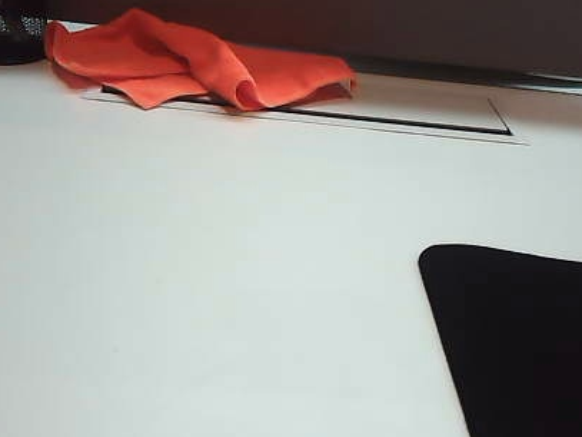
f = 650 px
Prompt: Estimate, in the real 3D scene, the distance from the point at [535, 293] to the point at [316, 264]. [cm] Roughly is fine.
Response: Roughly 13 cm.

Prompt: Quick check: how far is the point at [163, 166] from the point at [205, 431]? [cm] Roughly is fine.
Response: About 25 cm.

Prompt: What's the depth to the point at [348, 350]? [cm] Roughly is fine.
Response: I'd estimate 33 cm.

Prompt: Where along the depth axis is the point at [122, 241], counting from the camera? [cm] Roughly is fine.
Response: The point at [122, 241] sits about 39 cm away.

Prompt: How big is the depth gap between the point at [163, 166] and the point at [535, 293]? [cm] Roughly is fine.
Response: Roughly 10 cm.

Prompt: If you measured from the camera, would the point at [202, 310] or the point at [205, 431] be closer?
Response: The point at [205, 431] is closest.

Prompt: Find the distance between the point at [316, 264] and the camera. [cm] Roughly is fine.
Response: I'd estimate 39 cm.

